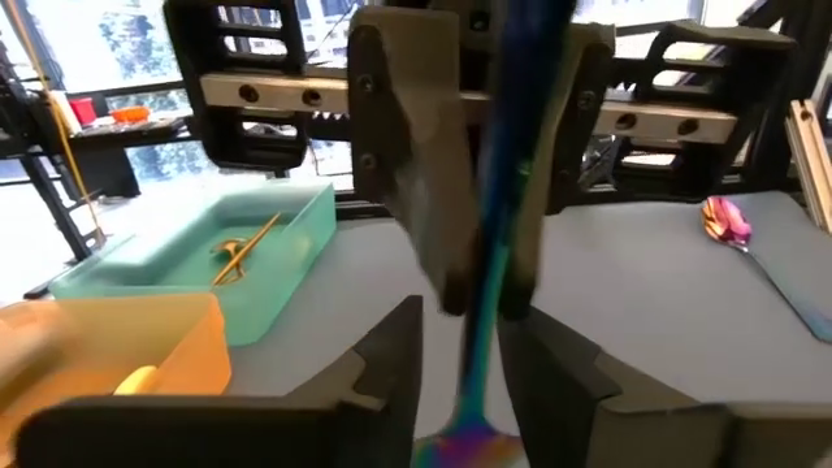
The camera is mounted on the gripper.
To approach the iridescent spoon at (726, 225), should a gripper at the image's centre head left or right in the picture? Answer in JSON.
=> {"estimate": "right"}
If the iridescent spoon at (726, 225) were pushed directly toward the centre of the photo, which way would it move in the image, left or right? Answer in JSON.
=> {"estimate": "left"}
